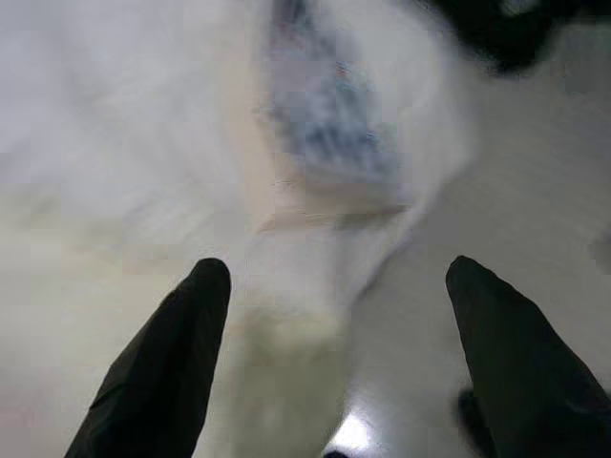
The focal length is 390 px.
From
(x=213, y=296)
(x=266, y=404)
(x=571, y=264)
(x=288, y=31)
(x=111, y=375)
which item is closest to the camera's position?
(x=111, y=375)

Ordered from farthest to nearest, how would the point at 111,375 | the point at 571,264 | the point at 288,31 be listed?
1. the point at 571,264
2. the point at 288,31
3. the point at 111,375

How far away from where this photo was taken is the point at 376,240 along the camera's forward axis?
346mm

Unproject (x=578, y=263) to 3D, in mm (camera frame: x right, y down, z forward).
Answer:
(606, 78, 878)

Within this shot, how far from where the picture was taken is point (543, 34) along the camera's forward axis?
2.856ft

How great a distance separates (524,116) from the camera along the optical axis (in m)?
0.871

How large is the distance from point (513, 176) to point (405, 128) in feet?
1.925

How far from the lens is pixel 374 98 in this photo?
1.182ft

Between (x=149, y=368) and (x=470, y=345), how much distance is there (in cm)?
7.1

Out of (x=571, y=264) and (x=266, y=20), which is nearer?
(x=266, y=20)

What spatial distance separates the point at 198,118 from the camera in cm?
29.2

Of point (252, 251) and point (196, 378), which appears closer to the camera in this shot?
point (196, 378)

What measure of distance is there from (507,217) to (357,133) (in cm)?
63.4

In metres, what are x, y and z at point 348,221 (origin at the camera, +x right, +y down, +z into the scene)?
(0.031, -0.006, 0.313)

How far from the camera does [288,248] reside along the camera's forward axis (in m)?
0.260

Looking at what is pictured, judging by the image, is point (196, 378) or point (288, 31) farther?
point (288, 31)

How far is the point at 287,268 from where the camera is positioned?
10.08 inches

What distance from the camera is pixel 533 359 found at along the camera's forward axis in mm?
69

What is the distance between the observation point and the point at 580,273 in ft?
2.870

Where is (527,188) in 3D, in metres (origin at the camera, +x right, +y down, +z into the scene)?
(0.485, -0.091, 0.867)

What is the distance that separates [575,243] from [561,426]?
997 millimetres

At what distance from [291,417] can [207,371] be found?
6.95 inches

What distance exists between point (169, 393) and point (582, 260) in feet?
3.417
